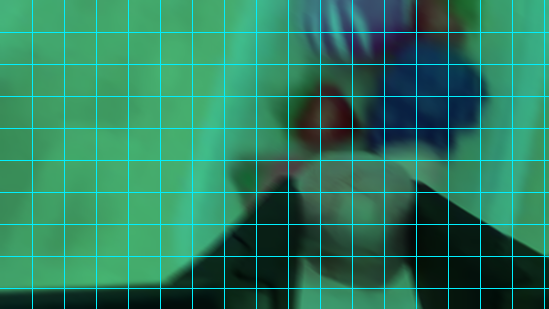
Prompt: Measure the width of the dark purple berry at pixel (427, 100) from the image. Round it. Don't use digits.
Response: Five centimetres.

